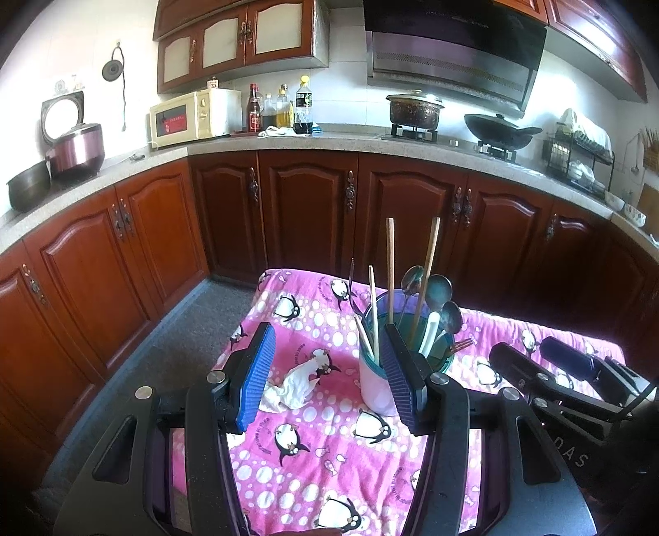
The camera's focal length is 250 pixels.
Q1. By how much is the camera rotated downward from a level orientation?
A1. 34 degrees.

